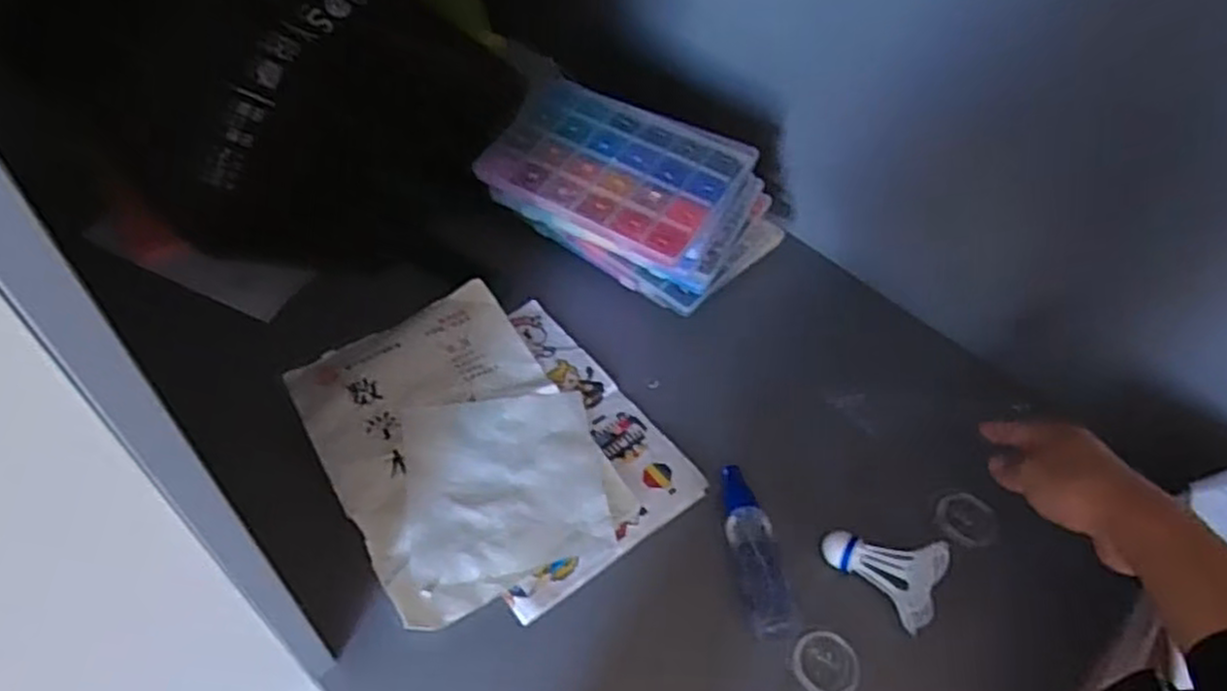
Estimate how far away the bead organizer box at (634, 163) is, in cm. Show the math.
Edges: (499, 135), (736, 230)
Real span: about 20.4 cm
Span in the image = sqrt((736 - 499)^2 + (230 - 135)^2) = 255 px
Focal length: about 760 px
Depth = focal length * real span / span in the image = 760 * 20.4 / 255 = 60.8 cm
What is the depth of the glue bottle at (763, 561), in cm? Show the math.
Edges: (729, 465), (778, 637)
Real span: about 12.6 cm
Span in the image = sqrt((778 - 729)^2 + (637 - 465)^2) = 179 px
Depth = focal length * real span / span in the image = 760 * 12.6 / 179 = 53.5 cm
